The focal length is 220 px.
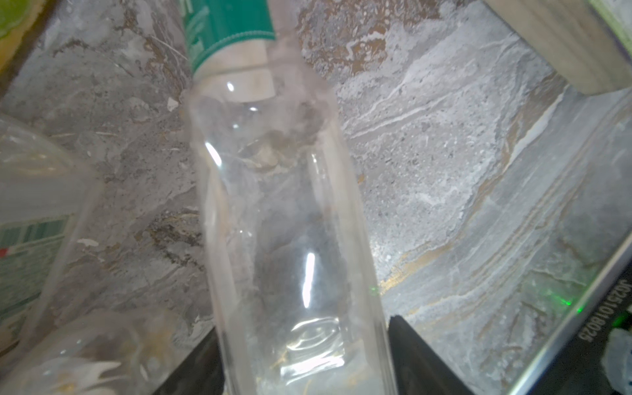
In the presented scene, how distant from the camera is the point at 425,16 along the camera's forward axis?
125 millimetres

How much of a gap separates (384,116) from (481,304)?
0.120 metres

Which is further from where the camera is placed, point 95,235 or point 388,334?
point 95,235

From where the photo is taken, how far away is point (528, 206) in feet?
0.439

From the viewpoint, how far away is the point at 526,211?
0.134 metres

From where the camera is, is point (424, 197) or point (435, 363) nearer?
point (435, 363)

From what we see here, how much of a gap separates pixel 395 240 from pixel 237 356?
10.2 cm

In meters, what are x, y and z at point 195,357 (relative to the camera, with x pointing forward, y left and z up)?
(0.072, 0.037, -0.047)

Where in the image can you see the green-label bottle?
(273,205)

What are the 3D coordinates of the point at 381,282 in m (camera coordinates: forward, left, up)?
(0.128, -0.041, -0.043)

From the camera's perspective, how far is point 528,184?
0.438ft

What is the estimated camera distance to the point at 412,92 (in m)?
0.126

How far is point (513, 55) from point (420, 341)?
0.159 meters

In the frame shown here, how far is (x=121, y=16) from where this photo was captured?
11.2 cm

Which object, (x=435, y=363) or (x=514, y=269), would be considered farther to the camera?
(x=514, y=269)

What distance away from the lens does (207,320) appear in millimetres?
121

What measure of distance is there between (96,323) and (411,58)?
217 mm

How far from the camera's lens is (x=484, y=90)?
12.9 centimetres

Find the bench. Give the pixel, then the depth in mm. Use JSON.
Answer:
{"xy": [461, 171], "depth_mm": 130}
